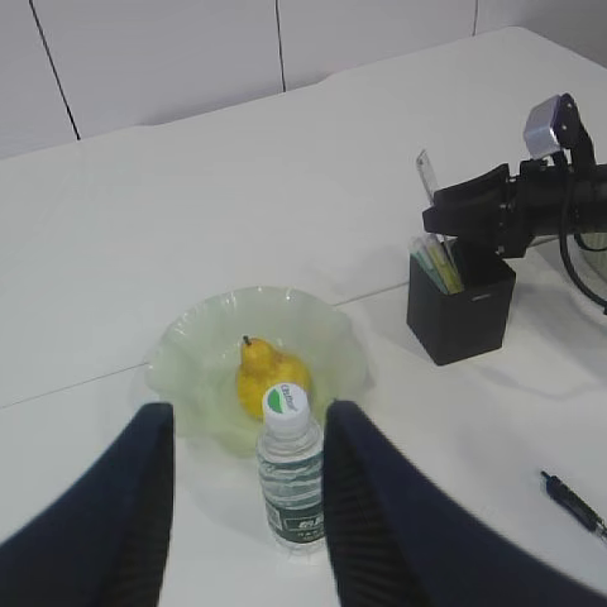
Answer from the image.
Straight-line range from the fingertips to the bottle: 32 centimetres.
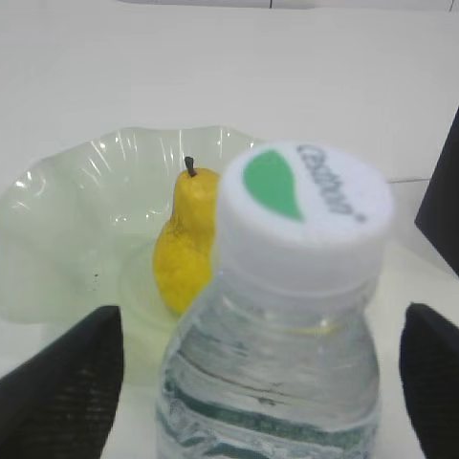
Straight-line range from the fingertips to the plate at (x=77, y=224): 22 centimetres.
